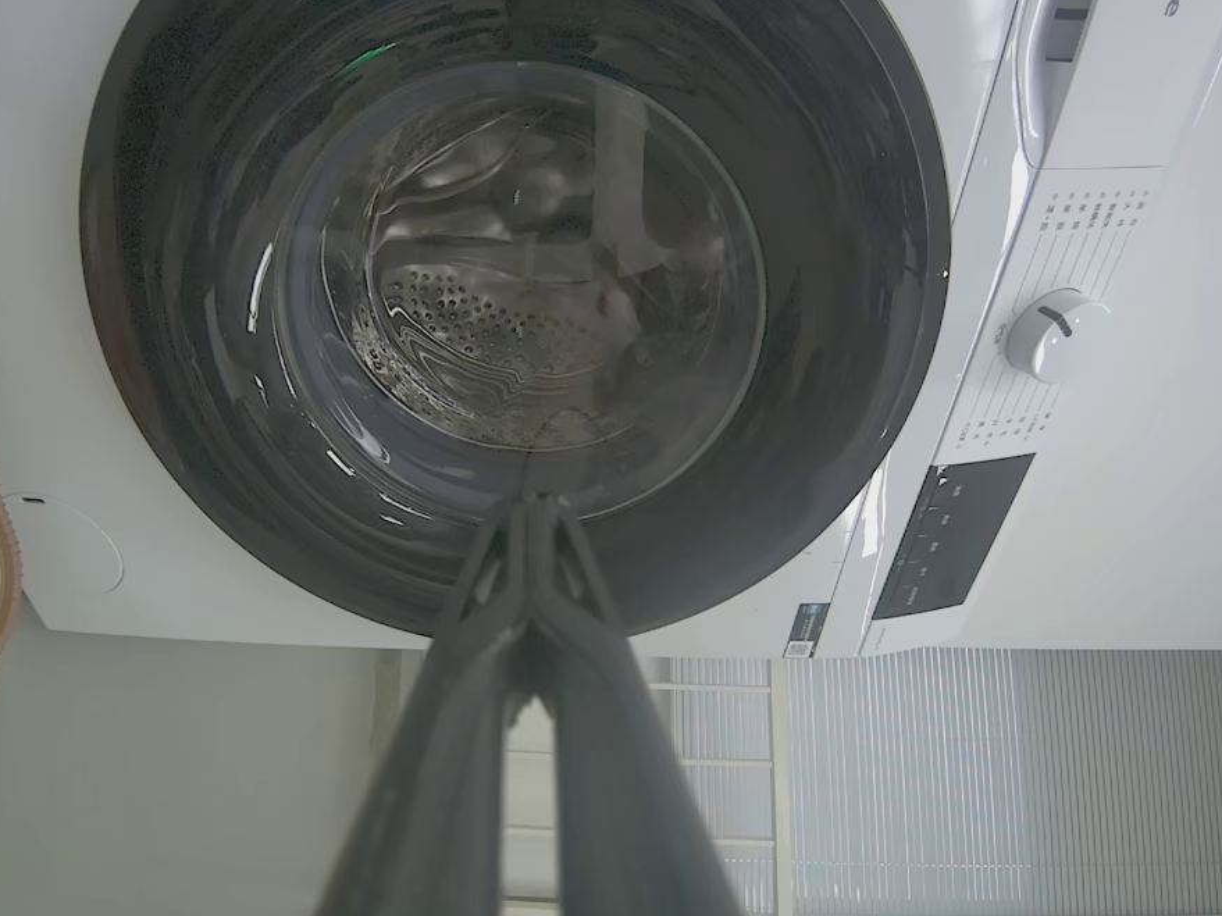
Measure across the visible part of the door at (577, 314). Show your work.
Actual size ≈ 49.3 cm
Edge pixels: (92, 314), (940, 314)
Apparent size = 940 - 92 = 848 px
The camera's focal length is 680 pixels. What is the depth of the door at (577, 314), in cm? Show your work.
Distance = focal length · actual size / apparent size = 680 · 49.3 / 848 = 39.5 cm
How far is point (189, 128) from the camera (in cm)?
35.2
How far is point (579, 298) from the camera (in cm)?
46.8
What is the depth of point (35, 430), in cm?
50.1
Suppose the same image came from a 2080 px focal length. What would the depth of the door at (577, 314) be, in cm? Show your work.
Distance = focal length · actual size / apparent size = 2080 · 49.3 / 848 = 120.9 cm
